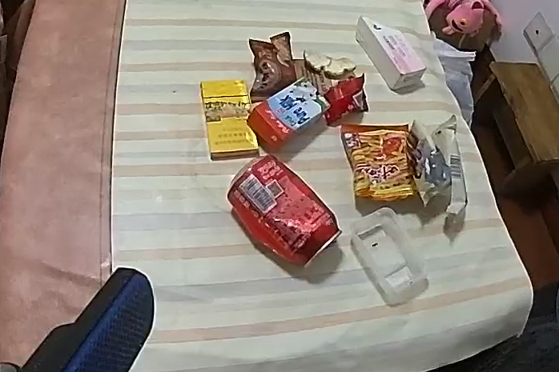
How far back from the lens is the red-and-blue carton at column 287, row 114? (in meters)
I'd say 0.546 m.
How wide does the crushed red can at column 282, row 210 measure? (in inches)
4.2 in wide.
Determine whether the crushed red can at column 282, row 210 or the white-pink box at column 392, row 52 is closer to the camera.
It's the crushed red can.
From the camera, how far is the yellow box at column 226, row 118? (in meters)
0.548 m from the camera.
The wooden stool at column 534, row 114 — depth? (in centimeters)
Maybe 108.5 cm.
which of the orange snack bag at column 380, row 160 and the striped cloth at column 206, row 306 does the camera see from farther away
The orange snack bag sits farther back.
